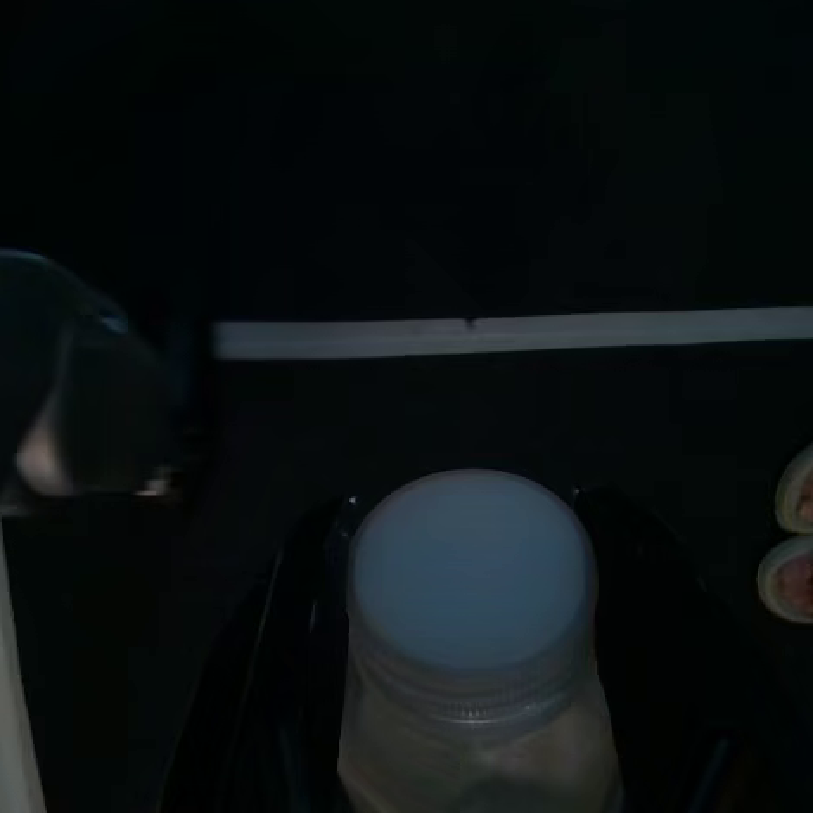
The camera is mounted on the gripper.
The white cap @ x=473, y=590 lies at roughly 8.1 cm from the camera.
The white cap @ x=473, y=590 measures 2.9 cm across.
